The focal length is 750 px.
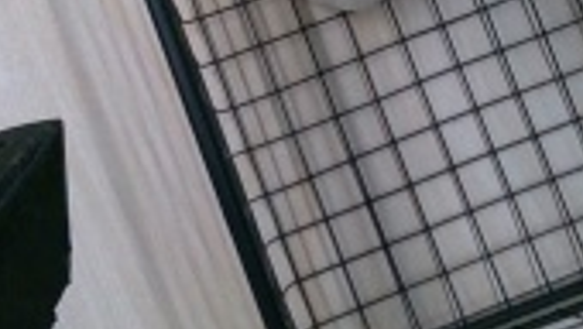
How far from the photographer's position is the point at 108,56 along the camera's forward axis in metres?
0.208

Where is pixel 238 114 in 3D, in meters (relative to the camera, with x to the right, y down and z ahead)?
(-0.015, -0.014, 0.208)

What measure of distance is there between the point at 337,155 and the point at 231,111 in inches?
1.27

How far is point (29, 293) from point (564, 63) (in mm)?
173

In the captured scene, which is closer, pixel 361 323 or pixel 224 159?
pixel 224 159

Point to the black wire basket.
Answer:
(197, 111)

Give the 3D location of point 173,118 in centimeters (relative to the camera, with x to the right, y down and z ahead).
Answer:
(-3.4, -1.3, 21.0)

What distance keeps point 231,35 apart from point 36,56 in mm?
56

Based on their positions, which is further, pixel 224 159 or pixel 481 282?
pixel 481 282

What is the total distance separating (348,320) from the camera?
212mm

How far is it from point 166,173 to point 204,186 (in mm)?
11

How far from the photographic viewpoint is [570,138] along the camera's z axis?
21.4 centimetres

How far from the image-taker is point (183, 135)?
210 millimetres

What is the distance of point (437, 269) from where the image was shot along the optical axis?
213mm

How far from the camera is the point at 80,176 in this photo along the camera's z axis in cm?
20.8

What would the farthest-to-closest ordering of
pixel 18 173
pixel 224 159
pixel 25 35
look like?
pixel 25 35, pixel 224 159, pixel 18 173

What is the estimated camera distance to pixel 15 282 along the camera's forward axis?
8.1 cm

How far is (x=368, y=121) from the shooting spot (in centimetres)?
21.1
